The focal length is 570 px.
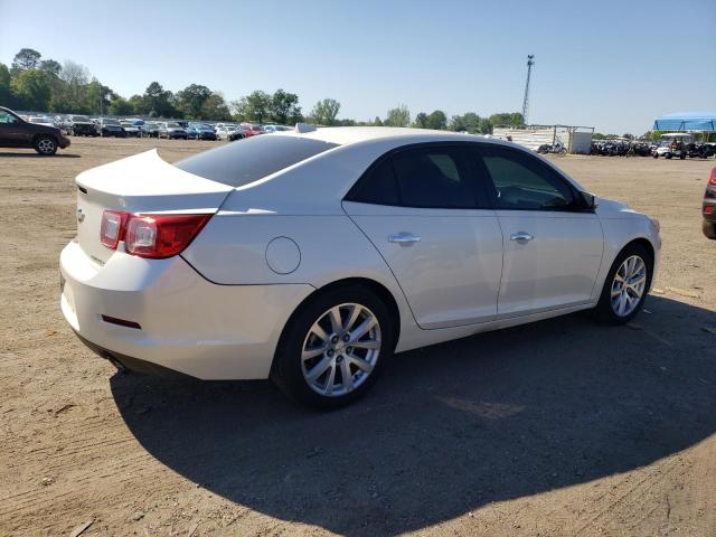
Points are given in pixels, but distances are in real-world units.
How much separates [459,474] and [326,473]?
68 centimetres

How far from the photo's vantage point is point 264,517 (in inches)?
101

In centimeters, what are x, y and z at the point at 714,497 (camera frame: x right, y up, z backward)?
(178, -114, -287)

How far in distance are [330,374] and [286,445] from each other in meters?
0.50

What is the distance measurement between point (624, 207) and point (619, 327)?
1.08 metres

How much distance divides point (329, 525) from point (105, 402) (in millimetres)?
1730

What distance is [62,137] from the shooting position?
21938mm

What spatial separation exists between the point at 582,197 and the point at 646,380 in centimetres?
149

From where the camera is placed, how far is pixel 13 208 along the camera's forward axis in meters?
9.66

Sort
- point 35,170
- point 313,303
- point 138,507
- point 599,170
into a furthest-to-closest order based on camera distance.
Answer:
point 599,170 > point 35,170 > point 313,303 > point 138,507

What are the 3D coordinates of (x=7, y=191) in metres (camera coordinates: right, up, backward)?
(-7.03, 1.54, -11.53)

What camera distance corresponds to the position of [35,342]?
4.24m

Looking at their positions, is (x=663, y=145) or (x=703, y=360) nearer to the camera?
(x=703, y=360)

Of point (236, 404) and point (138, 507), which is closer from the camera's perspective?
point (138, 507)

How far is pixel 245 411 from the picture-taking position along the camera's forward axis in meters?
3.48

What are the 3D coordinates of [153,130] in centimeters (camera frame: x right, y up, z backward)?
(-2026, 1371, -5706)

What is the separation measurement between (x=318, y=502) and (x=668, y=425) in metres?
2.28

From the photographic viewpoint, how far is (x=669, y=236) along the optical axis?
32.9ft

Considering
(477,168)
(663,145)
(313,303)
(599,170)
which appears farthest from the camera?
(663,145)

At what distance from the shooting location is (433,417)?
348 centimetres

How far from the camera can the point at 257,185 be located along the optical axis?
3.15 meters

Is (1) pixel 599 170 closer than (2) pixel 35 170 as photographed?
No

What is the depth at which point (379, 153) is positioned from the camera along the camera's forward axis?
362 centimetres
